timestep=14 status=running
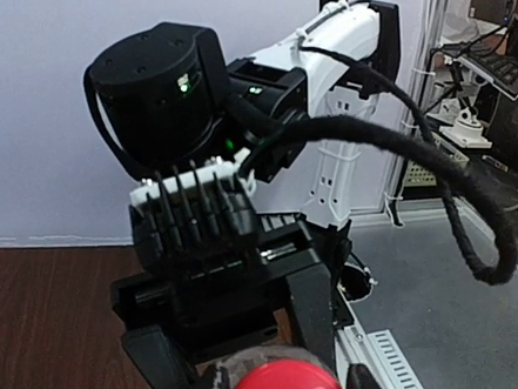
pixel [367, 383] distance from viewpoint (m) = 0.081
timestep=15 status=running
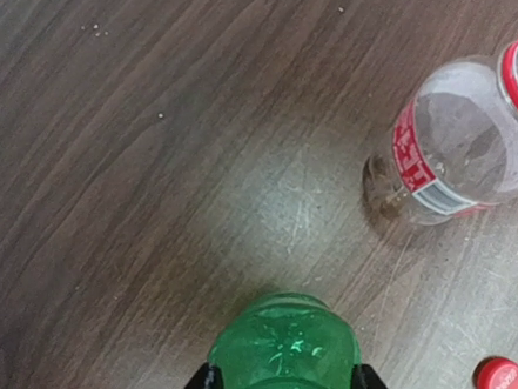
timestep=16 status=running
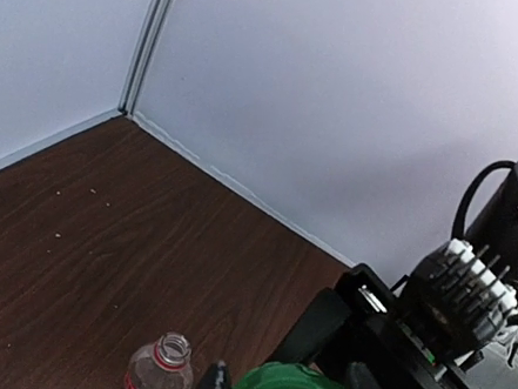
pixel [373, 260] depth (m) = 0.780
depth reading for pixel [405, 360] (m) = 0.163
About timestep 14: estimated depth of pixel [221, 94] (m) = 0.223
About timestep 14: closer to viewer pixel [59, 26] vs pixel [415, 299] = pixel [59, 26]
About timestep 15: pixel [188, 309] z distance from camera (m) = 0.231
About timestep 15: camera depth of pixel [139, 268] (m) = 0.237
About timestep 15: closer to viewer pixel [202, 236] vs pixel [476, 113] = pixel [476, 113]
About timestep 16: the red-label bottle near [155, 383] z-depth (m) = 0.311
